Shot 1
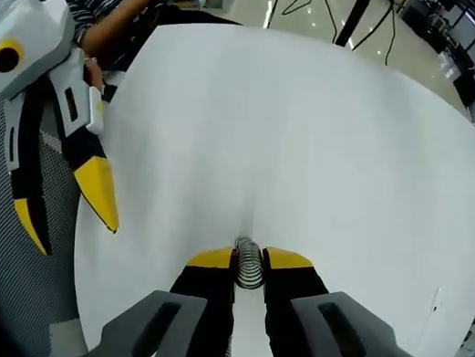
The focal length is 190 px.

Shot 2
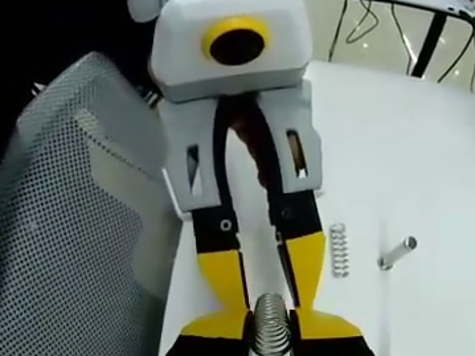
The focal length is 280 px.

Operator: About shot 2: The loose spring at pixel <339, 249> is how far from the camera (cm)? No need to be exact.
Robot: Measured from the camera, the loose spring at pixel <339, 249> is 25 cm away.
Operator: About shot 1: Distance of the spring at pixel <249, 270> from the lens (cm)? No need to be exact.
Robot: The camera sees the spring at pixel <249, 270> at a depth of 9 cm.
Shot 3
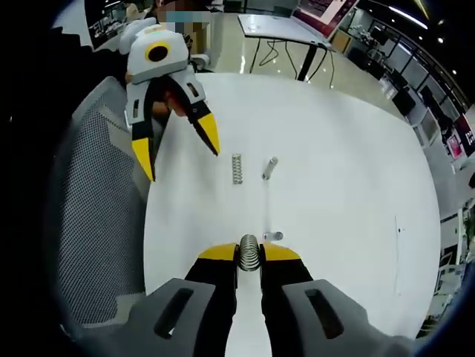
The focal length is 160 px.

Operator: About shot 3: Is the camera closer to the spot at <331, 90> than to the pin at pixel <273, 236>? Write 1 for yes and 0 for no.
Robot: 0
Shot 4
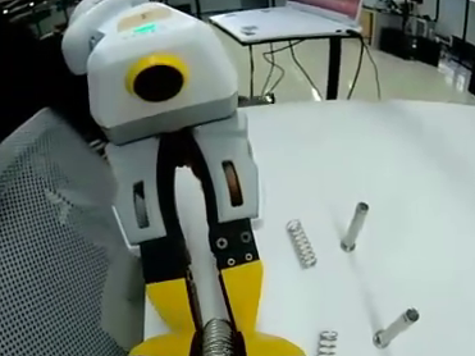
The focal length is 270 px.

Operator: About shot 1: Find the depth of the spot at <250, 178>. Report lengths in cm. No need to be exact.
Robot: Judging by eye, the spot at <250, 178> is 20 cm from the camera.
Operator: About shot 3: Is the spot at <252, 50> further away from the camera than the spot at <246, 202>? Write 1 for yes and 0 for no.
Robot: 1
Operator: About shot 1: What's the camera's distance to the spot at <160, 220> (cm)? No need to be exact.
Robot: Judging by eye, the spot at <160, 220> is 18 cm from the camera.
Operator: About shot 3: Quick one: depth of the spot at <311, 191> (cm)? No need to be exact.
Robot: Measured from the camera, the spot at <311, 191> is 27 cm away.
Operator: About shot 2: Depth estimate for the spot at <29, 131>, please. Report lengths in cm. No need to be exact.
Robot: The estimated depth of the spot at <29, 131> from the camera is 16 cm.
